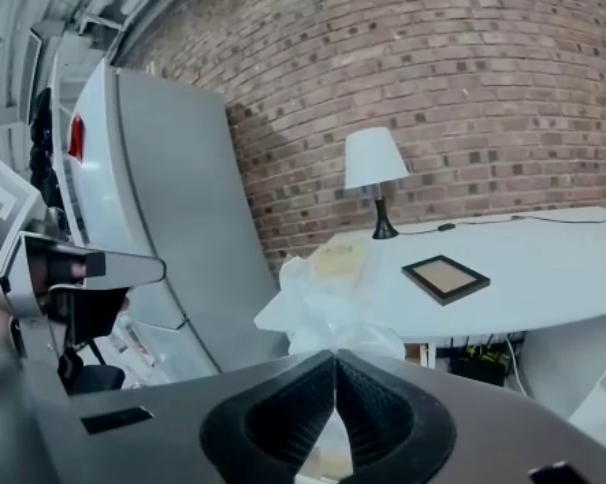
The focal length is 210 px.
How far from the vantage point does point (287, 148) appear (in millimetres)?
871

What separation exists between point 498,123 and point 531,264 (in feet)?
1.94

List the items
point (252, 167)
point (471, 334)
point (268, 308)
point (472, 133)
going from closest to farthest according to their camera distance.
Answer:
point (471, 334) → point (268, 308) → point (472, 133) → point (252, 167)

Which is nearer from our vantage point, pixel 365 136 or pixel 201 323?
pixel 365 136

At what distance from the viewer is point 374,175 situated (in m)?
0.56

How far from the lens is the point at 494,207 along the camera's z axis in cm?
59.2

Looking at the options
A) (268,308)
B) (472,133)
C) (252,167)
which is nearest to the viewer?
(268,308)

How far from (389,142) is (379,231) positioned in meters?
0.30

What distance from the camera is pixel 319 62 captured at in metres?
0.69

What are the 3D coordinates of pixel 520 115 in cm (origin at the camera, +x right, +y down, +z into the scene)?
(77.4, -49.1, 43.8)

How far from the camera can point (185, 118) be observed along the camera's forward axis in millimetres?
674

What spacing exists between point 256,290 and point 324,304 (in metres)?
0.89

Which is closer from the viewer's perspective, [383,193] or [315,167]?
[383,193]

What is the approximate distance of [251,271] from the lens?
936 mm

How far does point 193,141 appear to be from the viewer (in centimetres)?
71.0

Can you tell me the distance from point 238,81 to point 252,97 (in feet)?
0.42

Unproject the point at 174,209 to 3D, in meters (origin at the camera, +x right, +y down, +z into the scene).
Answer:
(-0.416, -0.103, 0.635)

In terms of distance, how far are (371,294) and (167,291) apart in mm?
576

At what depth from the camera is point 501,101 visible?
45.9cm

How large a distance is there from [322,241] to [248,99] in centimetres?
75.2

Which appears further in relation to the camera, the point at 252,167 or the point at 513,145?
the point at 252,167

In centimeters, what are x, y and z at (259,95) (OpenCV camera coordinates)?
(-21.9, -65.9, 83.8)

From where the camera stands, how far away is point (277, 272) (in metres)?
1.13
